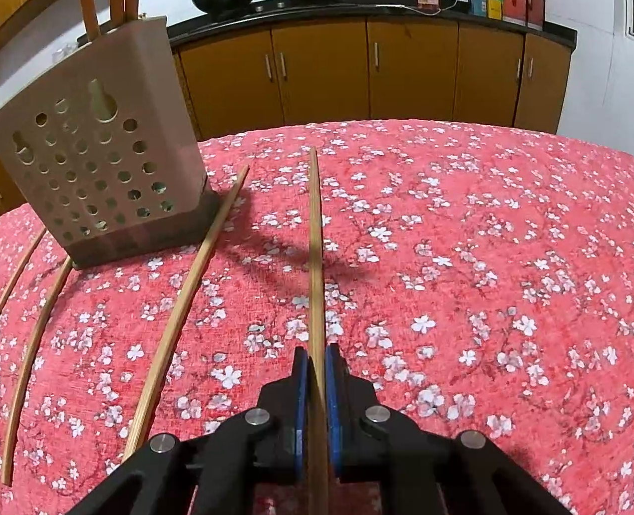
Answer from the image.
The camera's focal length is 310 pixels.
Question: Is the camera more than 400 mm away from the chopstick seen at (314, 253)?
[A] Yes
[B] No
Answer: [B]

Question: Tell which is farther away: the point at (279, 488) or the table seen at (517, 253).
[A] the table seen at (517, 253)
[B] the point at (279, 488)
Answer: [A]

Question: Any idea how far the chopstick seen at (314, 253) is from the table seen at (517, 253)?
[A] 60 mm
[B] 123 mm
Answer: [B]

